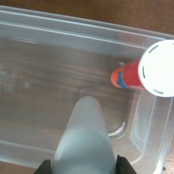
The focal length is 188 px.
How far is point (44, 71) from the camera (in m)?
0.260
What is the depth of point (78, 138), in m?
0.106
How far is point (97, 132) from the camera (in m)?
0.112
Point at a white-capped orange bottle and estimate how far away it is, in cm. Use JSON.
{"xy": [167, 67], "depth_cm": 11.2}
